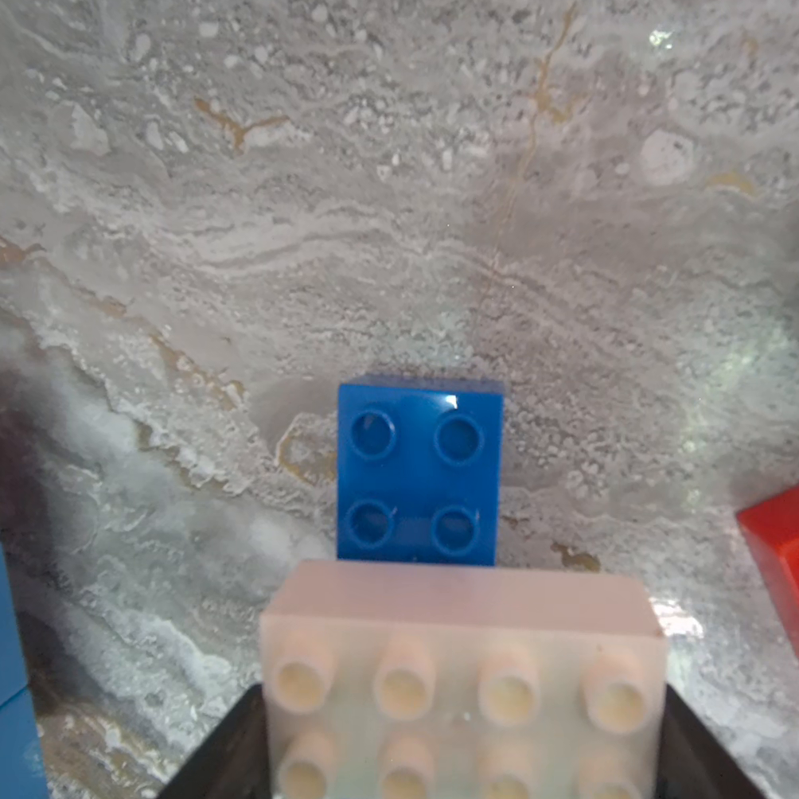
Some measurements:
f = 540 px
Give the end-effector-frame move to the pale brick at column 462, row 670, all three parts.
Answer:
Right by 0.0 inches, then up by 0.7 inches, then back by 0.2 inches.
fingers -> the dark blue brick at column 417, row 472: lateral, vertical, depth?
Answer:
Left by 0.3 inches, then up by 1.3 inches, then forward by 0.9 inches.
